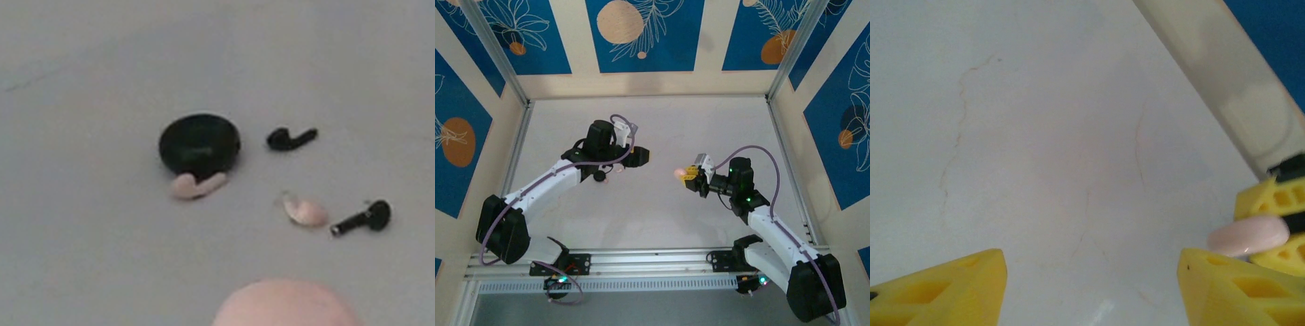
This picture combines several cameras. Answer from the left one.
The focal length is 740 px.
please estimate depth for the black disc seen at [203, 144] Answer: It's about 42.5 centimetres away.
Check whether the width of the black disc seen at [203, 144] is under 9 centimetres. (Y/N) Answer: Y
